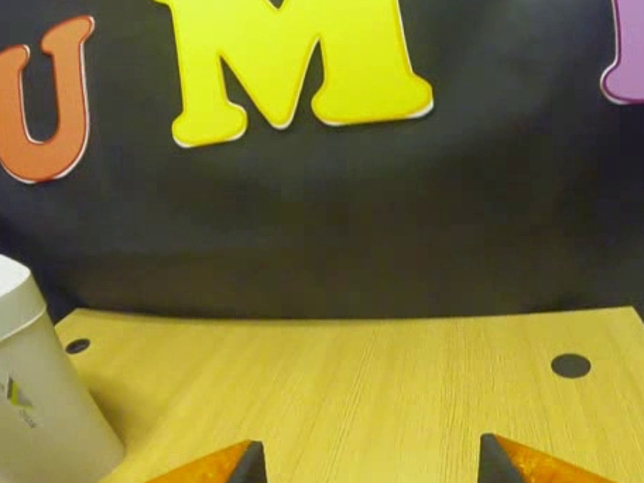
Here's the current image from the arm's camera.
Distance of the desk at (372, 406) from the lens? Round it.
It's about 54 centimetres away.
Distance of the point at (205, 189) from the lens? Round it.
It's about 67 centimetres away.
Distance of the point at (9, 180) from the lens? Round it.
It's about 78 centimetres away.
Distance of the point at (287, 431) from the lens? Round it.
It's about 52 centimetres away.
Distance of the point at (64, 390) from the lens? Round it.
It's about 42 centimetres away.
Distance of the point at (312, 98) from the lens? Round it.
It's about 56 centimetres away.
